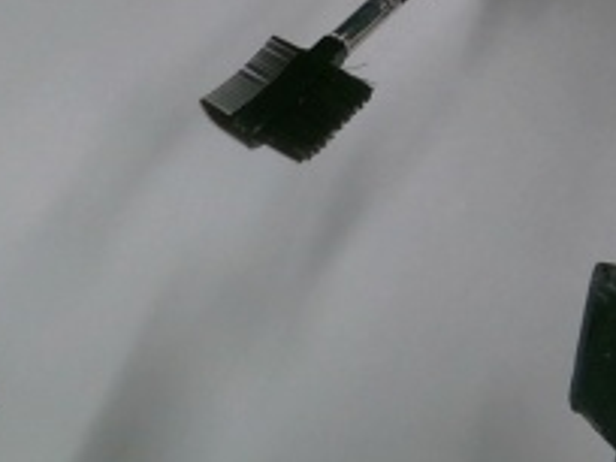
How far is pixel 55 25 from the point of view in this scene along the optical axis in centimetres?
19.6

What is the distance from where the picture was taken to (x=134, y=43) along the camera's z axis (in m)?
0.200

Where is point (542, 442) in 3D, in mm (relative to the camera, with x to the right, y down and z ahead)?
(59, 55, 177)

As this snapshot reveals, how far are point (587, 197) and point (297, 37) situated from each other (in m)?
0.103

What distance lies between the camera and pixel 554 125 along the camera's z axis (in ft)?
0.737

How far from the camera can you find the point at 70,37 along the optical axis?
196 millimetres

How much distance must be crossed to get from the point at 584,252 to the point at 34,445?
0.532ft

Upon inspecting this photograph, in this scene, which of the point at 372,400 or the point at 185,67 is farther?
the point at 185,67

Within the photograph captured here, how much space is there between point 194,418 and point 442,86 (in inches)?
5.22

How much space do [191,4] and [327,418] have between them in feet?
0.446

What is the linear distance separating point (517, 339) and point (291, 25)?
11.9 centimetres

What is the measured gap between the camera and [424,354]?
17.9 centimetres

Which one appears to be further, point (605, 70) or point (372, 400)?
point (605, 70)

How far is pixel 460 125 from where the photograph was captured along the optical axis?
8.50 inches

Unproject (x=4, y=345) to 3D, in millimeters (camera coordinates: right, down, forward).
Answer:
(-75, 28, 152)

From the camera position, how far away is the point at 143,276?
0.555 feet

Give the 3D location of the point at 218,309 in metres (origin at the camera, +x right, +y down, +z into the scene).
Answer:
(-0.024, 0.021, 0.170)

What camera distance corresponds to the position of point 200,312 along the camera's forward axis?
16.9 centimetres

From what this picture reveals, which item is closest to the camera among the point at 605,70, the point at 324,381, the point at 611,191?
the point at 324,381

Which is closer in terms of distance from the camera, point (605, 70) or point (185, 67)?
point (185, 67)

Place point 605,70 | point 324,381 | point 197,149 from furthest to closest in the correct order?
point 605,70, point 197,149, point 324,381

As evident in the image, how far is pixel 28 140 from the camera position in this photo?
0.582 feet
